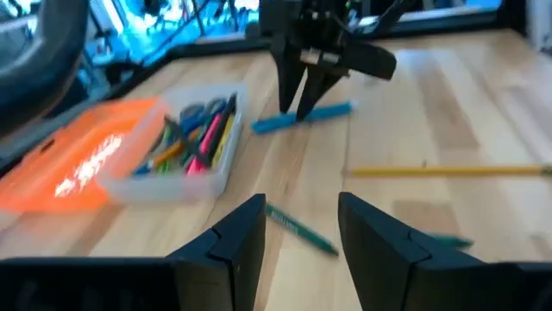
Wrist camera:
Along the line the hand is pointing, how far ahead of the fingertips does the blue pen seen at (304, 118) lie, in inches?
9.7
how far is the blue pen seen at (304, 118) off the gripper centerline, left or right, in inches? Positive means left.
-0.8
